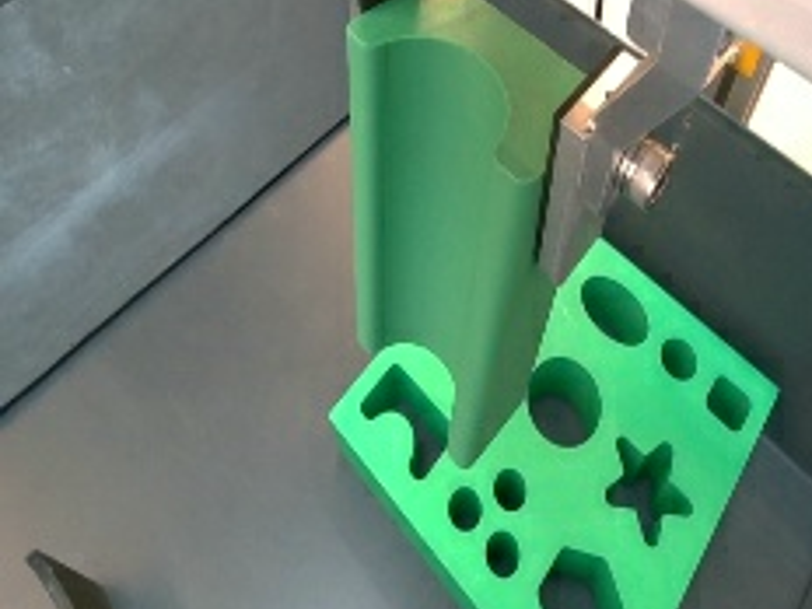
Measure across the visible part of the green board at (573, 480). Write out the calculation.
Real size ≈ 24.5 cm
Edges: (445, 578), (738, 355)
Size in pixels = sqrt((738 - 445)^2 + (578 - 355)^2) = 368 px
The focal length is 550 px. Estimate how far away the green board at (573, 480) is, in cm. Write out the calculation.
Depth = focal length * real size / size in pixels = 550 * 24.5 / 368 = 36.6 cm
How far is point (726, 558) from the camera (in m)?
0.390
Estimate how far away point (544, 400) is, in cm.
43.8
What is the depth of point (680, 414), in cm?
38.3
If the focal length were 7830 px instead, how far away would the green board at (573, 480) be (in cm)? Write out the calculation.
Depth = focal length * real size / size in pixels = 7830 * 24.5 / 368 = 521.3 cm
